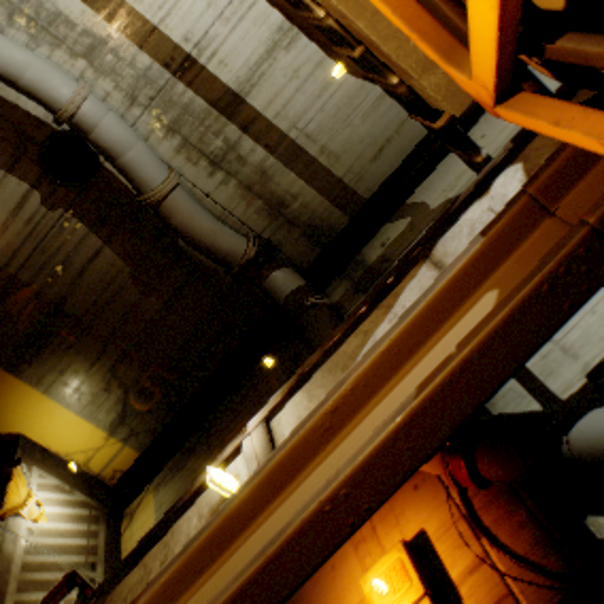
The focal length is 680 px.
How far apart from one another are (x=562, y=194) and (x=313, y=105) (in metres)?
6.66

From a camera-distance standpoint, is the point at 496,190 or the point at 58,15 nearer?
the point at 496,190

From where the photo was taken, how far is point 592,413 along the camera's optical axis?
17.3 ft

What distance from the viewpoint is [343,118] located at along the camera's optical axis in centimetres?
962

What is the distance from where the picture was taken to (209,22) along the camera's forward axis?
859 cm

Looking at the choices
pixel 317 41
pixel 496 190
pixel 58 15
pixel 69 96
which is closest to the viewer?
pixel 496 190

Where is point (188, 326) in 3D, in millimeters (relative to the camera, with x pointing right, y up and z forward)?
(-1799, -342, 10459)

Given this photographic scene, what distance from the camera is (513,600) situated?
18.4 feet

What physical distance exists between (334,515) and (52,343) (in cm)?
793

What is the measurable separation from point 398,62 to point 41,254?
721 centimetres

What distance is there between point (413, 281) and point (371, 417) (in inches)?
34.0

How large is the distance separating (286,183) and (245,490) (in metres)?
6.81

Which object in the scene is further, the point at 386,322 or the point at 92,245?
the point at 92,245

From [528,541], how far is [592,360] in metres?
1.56

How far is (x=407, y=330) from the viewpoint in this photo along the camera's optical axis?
3.37 metres

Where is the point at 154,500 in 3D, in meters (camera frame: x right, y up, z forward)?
(-2.29, -2.94, 10.51)

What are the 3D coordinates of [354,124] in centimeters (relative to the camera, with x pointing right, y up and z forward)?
(70, 257, 969)

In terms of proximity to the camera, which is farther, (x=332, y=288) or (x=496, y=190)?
(x=332, y=288)

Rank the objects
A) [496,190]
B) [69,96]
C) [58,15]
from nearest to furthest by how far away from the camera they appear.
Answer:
[496,190] → [69,96] → [58,15]

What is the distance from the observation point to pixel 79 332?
1008cm

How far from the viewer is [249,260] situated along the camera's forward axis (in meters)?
8.83

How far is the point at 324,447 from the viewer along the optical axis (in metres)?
3.56

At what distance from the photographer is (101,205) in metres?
9.31
